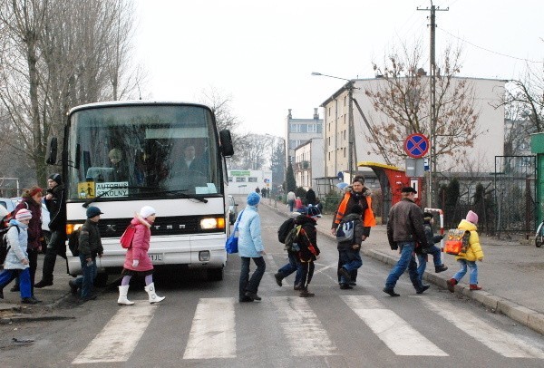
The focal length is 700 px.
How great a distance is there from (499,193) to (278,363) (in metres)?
17.2

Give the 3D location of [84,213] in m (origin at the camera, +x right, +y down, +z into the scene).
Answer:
(-3.01, 0.47, 11.20)

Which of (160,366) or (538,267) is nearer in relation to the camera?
(160,366)

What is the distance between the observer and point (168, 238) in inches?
444

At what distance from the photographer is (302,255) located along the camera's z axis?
1104 centimetres

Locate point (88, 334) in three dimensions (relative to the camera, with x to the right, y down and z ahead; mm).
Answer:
(-2182, 1794, 8281)

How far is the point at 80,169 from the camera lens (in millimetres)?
11367

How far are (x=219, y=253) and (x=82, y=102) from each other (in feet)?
70.5

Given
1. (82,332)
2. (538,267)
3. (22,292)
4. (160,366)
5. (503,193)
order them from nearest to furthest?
(160,366), (82,332), (22,292), (538,267), (503,193)

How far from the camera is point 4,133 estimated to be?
27.3m

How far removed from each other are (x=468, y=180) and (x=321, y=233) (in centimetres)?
686

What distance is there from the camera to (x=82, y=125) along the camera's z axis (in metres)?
11.6

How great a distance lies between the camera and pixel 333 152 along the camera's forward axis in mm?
70312

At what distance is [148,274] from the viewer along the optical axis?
10.4 m

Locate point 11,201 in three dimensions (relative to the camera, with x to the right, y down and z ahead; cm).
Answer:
(-716, 49, 1914)

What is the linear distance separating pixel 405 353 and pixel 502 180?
1624 cm

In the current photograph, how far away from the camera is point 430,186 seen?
67.2 ft

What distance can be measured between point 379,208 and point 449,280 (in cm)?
2462

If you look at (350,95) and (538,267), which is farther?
(350,95)

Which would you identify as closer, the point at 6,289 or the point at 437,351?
the point at 437,351

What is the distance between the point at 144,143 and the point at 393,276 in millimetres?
4634

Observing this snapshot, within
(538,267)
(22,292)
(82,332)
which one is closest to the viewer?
(82,332)

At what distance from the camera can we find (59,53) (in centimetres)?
2881
